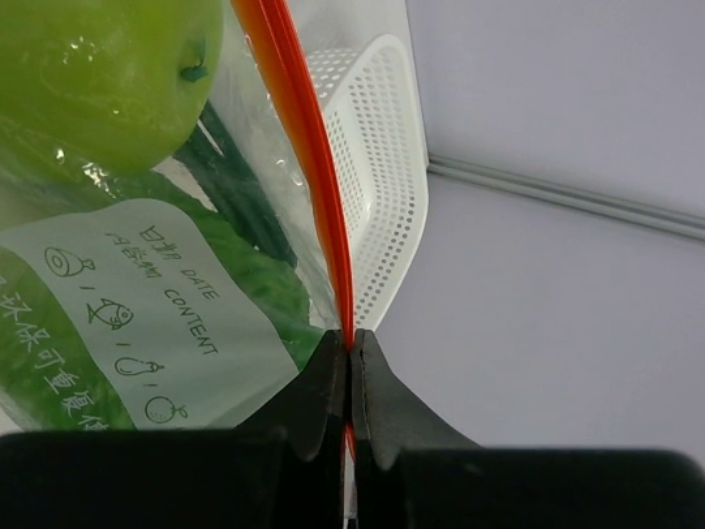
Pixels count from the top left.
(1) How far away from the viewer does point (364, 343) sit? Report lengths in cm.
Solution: 12.9
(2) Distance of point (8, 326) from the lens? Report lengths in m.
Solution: 0.135
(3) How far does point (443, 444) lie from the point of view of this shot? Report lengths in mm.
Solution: 75
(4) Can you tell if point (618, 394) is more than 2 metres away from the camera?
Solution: nope
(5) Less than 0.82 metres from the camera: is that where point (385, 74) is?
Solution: yep
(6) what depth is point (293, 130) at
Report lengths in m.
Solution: 0.086
